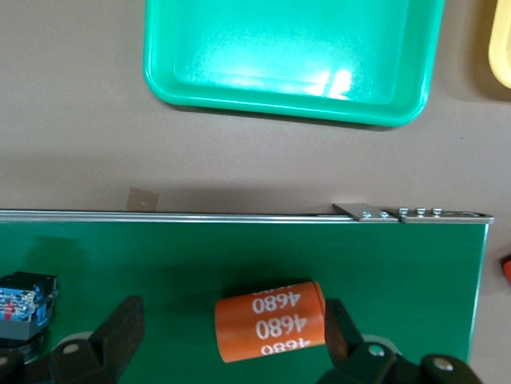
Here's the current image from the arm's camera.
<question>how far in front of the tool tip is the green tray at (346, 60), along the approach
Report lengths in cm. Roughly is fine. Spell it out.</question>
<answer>Fifteen centimetres.</answer>
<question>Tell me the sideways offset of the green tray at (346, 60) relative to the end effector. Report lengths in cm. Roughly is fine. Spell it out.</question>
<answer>Ten centimetres to the right.</answer>
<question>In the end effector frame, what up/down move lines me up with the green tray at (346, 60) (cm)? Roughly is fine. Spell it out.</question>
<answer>Seventeen centimetres up.</answer>
